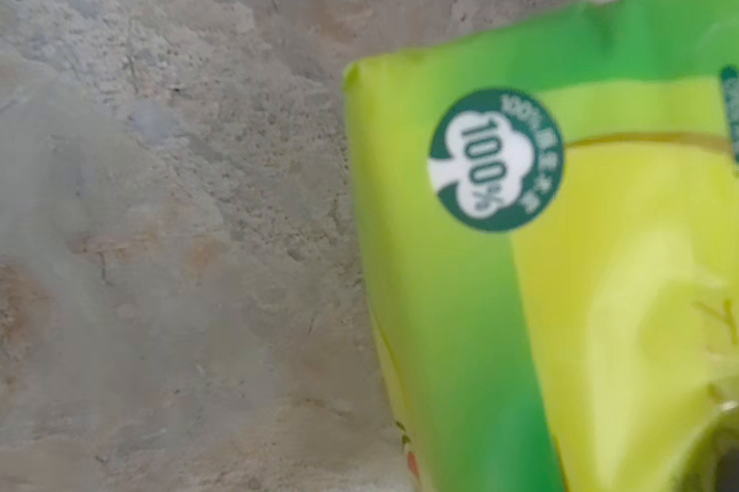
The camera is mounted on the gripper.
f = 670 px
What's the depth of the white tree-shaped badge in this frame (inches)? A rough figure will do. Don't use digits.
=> four inches
